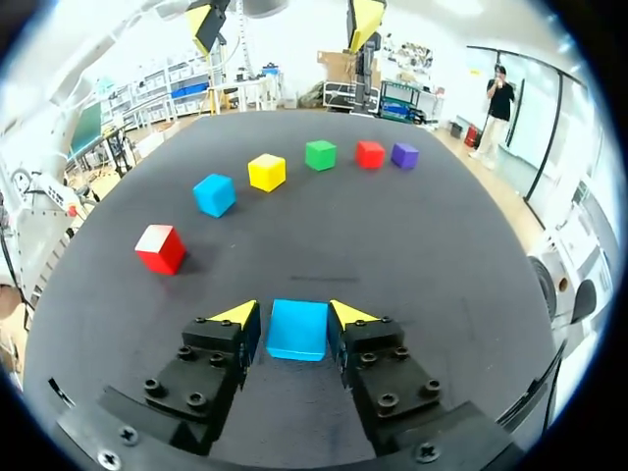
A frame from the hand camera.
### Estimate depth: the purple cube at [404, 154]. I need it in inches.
10.4 inches

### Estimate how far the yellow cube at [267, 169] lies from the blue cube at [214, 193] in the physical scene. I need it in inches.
2.5 inches

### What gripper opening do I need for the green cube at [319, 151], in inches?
1.5 inches

